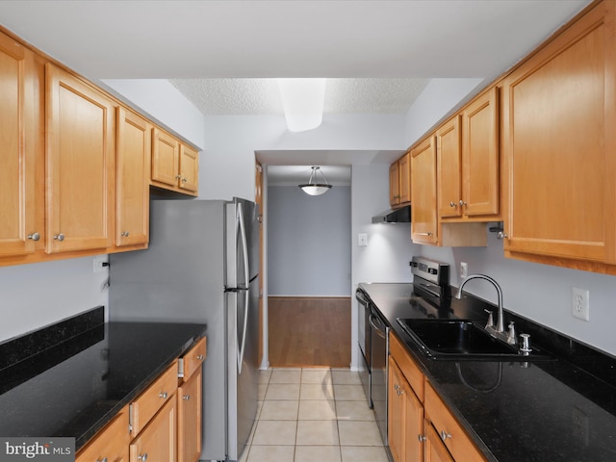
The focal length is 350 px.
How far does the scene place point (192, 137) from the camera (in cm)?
276

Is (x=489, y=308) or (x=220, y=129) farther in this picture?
(x=220, y=129)

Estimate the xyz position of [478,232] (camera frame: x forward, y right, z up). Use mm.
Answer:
(2230, 1086, -9)

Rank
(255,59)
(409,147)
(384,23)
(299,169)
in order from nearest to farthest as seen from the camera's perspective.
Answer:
(384,23) → (255,59) → (409,147) → (299,169)

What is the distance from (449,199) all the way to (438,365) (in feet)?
3.50

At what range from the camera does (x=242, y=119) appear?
3.02m

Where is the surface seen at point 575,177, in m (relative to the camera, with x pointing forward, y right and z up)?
(1.11, 0.85, 0.17)

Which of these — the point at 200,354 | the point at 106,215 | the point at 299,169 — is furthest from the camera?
the point at 299,169

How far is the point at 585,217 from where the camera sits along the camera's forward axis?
106cm

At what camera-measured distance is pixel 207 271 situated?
85.4 inches

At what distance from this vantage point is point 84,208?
1549 millimetres

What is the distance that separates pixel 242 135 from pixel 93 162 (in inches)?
60.6

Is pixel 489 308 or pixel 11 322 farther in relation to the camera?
pixel 489 308

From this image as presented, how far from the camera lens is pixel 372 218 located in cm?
359

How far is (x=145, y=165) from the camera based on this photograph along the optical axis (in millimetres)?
2078

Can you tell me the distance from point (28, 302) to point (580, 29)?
2388 mm

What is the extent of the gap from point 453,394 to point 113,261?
6.68ft

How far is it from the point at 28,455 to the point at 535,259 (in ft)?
5.80

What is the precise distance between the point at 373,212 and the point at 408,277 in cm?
75

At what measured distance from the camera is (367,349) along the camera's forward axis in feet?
9.65

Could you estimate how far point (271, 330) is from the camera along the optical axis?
5016mm

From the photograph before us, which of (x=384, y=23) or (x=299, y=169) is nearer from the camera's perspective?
(x=384, y=23)

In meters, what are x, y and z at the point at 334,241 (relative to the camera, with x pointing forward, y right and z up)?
(7.16, 0.54, -0.21)
